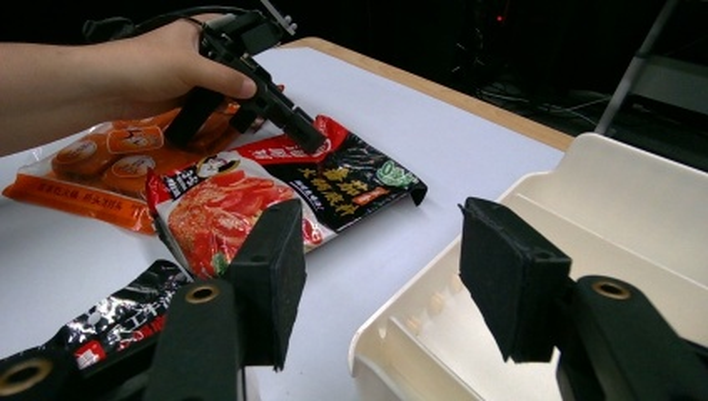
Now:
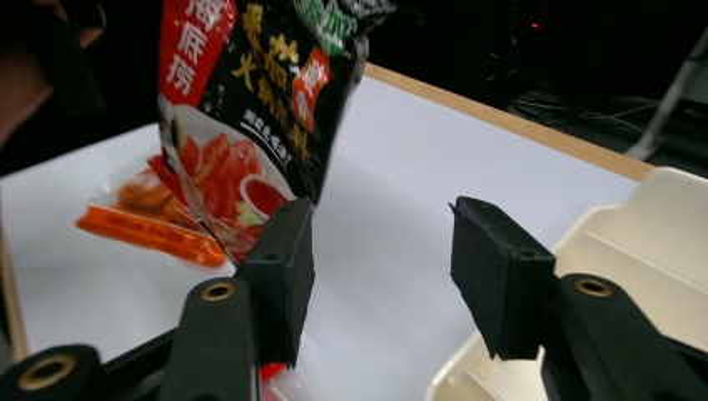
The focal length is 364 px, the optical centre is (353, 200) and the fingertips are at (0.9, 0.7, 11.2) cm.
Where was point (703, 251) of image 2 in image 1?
[621, 212]
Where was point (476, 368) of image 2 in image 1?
[407, 320]
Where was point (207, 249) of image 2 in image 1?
[147, 216]
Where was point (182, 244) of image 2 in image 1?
[121, 212]
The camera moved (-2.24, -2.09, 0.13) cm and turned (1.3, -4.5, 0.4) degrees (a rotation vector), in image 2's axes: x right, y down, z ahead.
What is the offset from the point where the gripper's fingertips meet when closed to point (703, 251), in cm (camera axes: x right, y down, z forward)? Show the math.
In image 1: (621, 212)
Lens distortion: small
With the camera's turn undone = (621, 212) rotated by (-1.3, 4.5, -0.4) degrees = (668, 219)
Shift in x = 668 - 703 = -35 px
Pixels from centre = 668 - 353 = 315 px
Depth = (focal length * move right - pixels from centre * move ahead) / shift = (364 * (-2.24) - 315 * 0.13) / (-35) = (-815.36 - 40.95) / (-35) = -856.31 / (-35) = 24.5 cm
Right of the camera ≈ 23.8 cm
Down from the camera ≈ 3.5 cm
Offset = (right, down, depth) - fingertips = (23.8, 3.5, 24.5) - (0.9, 0.7, 11.2) = (22.9, 2.8, 13.3) cm
If I closed now, would that point be between the fingertips? no
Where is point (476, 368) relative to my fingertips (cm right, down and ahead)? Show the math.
In image 1: (407, 320)
Lens distortion: small
With the camera's turn undone = (407, 320) rotated by (-1.3, 4.5, -0.4) degrees = (438, 331)
Shift in x = 438 - 476 = -38 px
Pixels from centre = 438 - 353 = 85 px
Depth = (focal length * move right - pixels from centre * move ahead) / shift = (364 * (-2.24) - 85 * 0.13) / (-38) = (-815.36 - 11.05) / (-38) = -826.41 / (-38) = 21.7 cm
Right of the camera = (x - centre x) * depth / focal length = (476 - 353) * 21.7 / 364 = 7.3 cm
Down from the camera = (y - centre y) * depth / focal length = (368 - 200) * 21.7 / 364 = 10.0 cm
Offset = (right, down, depth) - fingertips = (7.3, 10.0, 21.7) - (0.9, 0.7, 11.2) = (6.4, 9.3, 10.5) cm
If I closed now, would that point be between the fingertips? no
